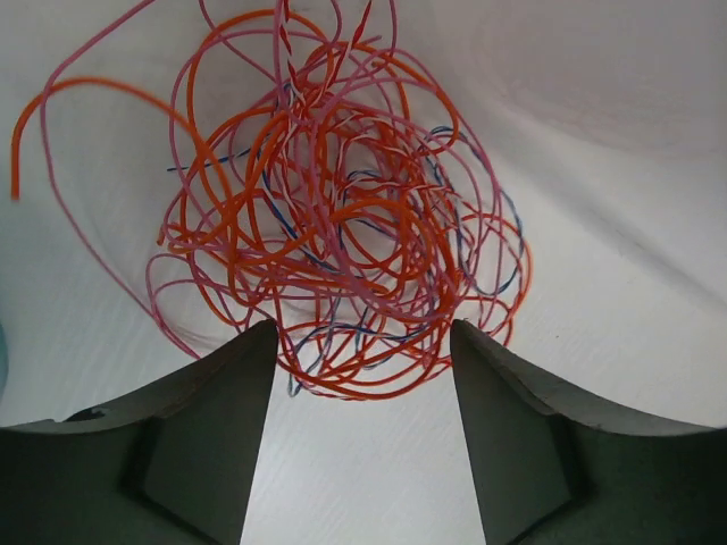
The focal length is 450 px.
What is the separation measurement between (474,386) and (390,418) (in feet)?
0.371

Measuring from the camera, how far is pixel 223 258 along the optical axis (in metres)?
0.180

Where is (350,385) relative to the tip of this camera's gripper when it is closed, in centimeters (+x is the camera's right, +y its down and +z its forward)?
(0.2, 3.1, 6.1)

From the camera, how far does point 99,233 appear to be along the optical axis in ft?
0.558

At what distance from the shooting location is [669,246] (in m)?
0.207

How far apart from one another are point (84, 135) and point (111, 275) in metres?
0.053

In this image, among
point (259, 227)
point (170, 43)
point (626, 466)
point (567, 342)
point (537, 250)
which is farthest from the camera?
point (567, 342)

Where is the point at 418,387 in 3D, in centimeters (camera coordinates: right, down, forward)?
(3.3, 5.1, 21.7)

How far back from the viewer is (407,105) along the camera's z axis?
16.7 cm

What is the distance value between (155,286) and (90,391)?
0.191 ft

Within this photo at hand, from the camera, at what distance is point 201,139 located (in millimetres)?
163

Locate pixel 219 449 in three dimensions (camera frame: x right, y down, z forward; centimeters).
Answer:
(-2.8, 3.5, 9.6)

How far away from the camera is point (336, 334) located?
0.199 meters

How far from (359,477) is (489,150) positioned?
0.174 m

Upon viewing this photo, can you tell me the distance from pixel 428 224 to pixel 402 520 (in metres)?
0.172

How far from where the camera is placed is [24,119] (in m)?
0.153

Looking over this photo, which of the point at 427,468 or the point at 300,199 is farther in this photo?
the point at 427,468

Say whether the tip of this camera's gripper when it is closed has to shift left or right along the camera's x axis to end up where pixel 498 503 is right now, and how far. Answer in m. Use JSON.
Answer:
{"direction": "right", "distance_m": 0.034}

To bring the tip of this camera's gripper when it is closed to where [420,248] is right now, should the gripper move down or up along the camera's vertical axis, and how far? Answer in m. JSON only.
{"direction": "up", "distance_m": 0.032}

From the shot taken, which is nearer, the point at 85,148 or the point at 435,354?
the point at 85,148

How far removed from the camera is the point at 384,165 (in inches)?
6.85

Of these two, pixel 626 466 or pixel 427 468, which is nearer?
pixel 626 466

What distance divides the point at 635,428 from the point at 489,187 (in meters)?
0.140

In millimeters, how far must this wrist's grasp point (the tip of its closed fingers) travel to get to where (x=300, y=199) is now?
58

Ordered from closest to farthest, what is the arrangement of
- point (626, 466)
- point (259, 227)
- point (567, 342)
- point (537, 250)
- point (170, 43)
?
point (626, 466)
point (170, 43)
point (259, 227)
point (537, 250)
point (567, 342)

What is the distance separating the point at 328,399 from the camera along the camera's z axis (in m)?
0.213

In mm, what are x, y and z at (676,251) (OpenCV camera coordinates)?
(159, -16, 208)
